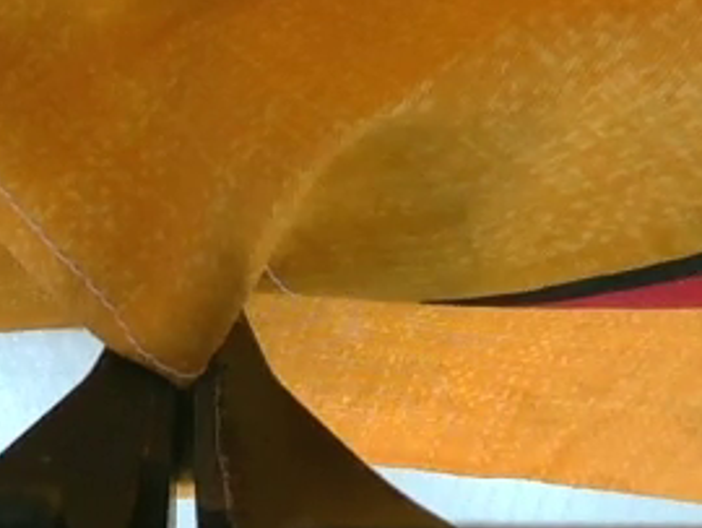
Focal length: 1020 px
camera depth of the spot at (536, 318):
0.162 metres.
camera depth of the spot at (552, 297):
0.144 metres.
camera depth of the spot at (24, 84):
0.120 metres.
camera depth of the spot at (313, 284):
0.140 metres.
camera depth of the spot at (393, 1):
0.120 metres.
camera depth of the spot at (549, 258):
0.138 metres.
